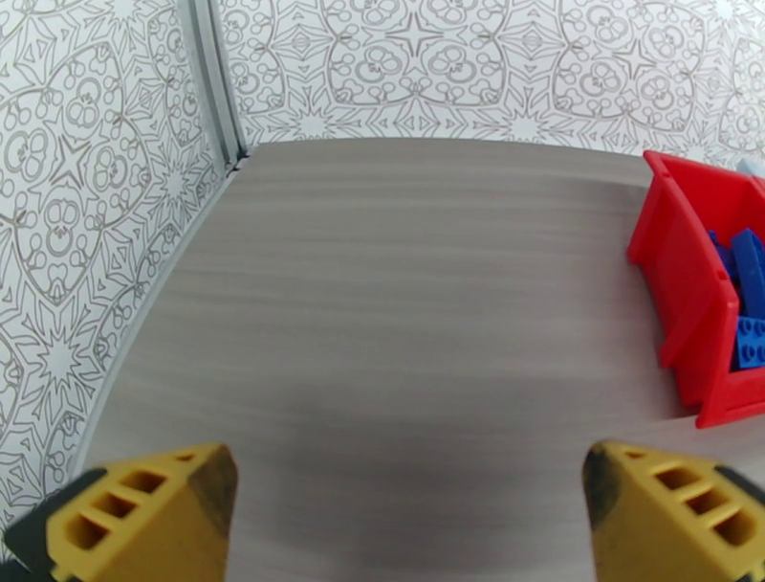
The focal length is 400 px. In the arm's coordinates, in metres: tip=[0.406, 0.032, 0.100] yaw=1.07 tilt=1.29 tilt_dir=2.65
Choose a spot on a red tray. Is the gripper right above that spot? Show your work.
Red tray: at (705, 305)
Where the gripper would land: (411, 532)
Offset right in the picture ≈ 0.151 m
Offset up in the picture ≈ 0.071 m
Picture right, in the arm's axes = (cos(yaw), sin(yaw)) = (cos(1.07), sin(1.07)) = (0.480, 0.877)
Picture up, in the arm's axes = (-sin(yaw), cos(yaw)) = (-0.877, 0.480)
Move = offset right × picture right + offset up × picture up = 0.151 × (0.480, 0.877) + 0.071 × (-0.877, 0.480) = (0.010, 0.167) m
New position = tip + move = (0.406, 0.032) + (0.010, 0.167) = (0.416, 0.199) m
Distance to move = √(0.010² + 0.167²) = 0.167 m
Lined up (within 0.02 m)? 0.167 ≥ 0.02, so no
